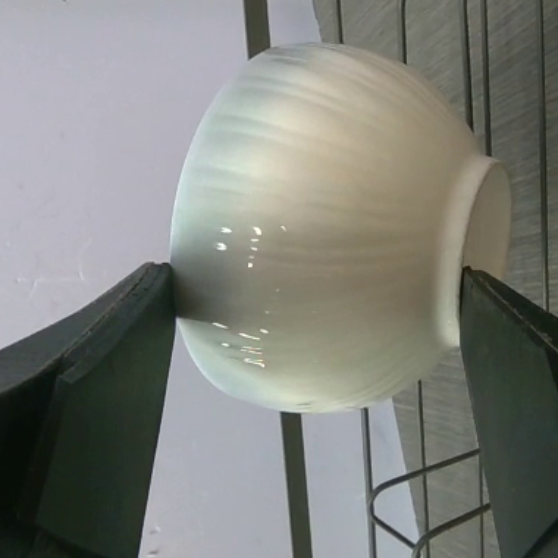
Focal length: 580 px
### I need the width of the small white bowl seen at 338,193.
8.9 centimetres

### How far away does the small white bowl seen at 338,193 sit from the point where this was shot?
12.9 centimetres

